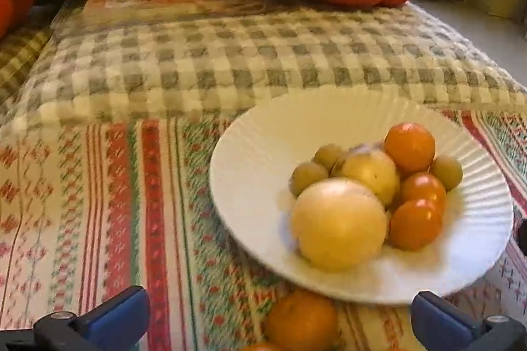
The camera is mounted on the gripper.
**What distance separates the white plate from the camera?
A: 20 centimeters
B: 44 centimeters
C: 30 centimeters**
C

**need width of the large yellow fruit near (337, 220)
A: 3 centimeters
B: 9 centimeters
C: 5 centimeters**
C

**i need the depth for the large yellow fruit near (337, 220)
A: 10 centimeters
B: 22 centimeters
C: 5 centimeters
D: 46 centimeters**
B

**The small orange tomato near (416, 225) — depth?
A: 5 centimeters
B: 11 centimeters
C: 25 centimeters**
C

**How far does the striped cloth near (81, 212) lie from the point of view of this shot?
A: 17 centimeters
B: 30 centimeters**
B

